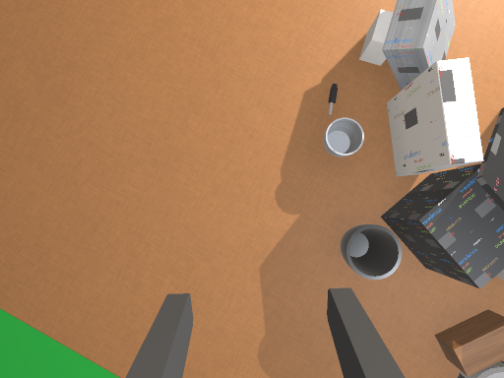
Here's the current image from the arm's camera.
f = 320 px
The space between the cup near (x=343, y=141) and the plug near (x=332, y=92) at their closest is 2.1 cm.
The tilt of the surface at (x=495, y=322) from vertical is 0°.
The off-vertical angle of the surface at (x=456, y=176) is 0°.
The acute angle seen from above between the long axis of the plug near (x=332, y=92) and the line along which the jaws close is 78°.
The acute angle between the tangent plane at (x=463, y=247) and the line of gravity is 90°.
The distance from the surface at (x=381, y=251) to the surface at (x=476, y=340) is 15.0 cm.
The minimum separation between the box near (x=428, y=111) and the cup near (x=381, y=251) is 7.8 cm.
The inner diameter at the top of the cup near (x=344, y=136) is 4.4 cm.
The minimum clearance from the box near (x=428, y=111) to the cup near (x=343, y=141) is 5.2 cm.
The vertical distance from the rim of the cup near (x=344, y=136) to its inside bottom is 3.9 cm.
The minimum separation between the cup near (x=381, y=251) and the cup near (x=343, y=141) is 8.8 cm.
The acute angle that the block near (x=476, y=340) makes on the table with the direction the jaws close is 24°.
